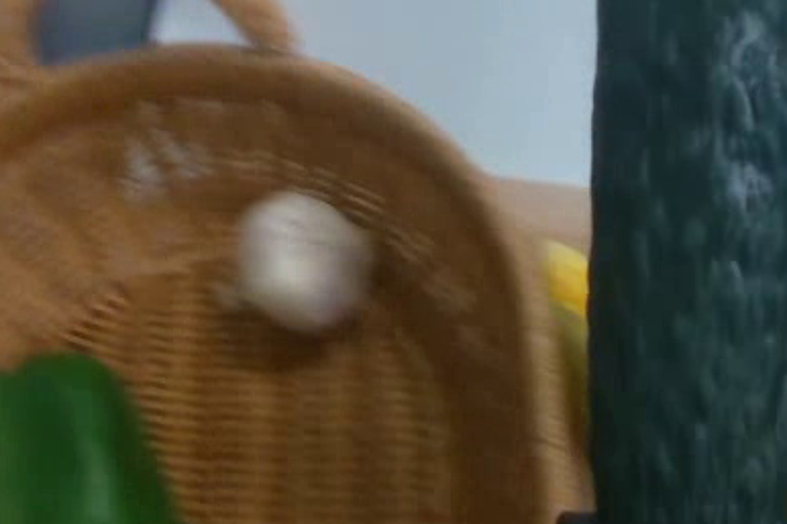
Suppose the green pepper near 45,492 was accidentally set down in the cucumber's spot. To return it, should it go left or right in this view?
Answer:
left
If someone said the garlic bulb is nearer the camera than the cucumber, would they be wrong or right?
Answer:
wrong
If you cut the photo vertically between the garlic bulb and the green pepper near 45,492, would the green pepper near 45,492 be on the left-hand piece?
Answer:
yes
Judging sizes from this photo as if everything were the same distance away, would you overestimate or underestimate the size of the cucumber relative to the garlic bulb?
Answer:
overestimate
The cucumber would end up on which side, left or right, if the picture were turned through 180°?
Answer:
left
If the photo is revealed on screen with an upward wipe, which of the garlic bulb or the green pepper near 45,492 shows up first?
Answer:
the green pepper
